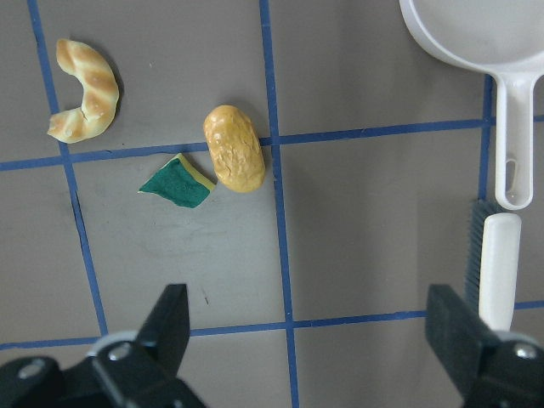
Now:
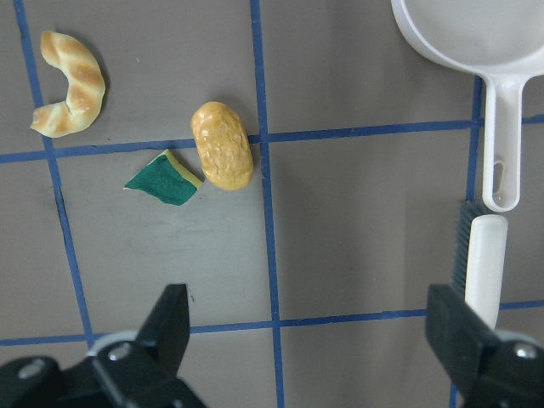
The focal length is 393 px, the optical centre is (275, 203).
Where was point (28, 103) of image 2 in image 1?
[44, 109]
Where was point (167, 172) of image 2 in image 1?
[180, 176]
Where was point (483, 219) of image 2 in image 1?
[496, 218]
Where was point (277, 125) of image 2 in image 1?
[288, 127]
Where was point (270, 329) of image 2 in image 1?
[284, 330]
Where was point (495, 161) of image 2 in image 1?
[508, 160]
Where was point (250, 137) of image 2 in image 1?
[261, 139]
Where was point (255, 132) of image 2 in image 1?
[266, 134]
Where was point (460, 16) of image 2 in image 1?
[469, 15]
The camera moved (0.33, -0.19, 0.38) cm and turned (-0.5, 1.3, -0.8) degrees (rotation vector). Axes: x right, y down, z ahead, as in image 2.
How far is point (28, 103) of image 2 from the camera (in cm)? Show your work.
Same point in image 1: (44, 109)
Lens distortion: small
Without the rotation = (44, 109) rotated by (0.5, -1.3, 0.8) degrees = (33, 101)
Parallax in x = 33 - 28 = 5 px, too small to triangulate
Depth by eye ~ 41.8 cm
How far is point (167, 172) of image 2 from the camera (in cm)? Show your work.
Same point in image 1: (180, 176)
Lens distortion: small
Without the rotation = (180, 176) rotated by (0.5, -1.3, 0.8) degrees = (171, 171)
Parallax in x = 171 - 167 = 4 px, too small to triangulate
Depth by eye ~ 41.8 cm
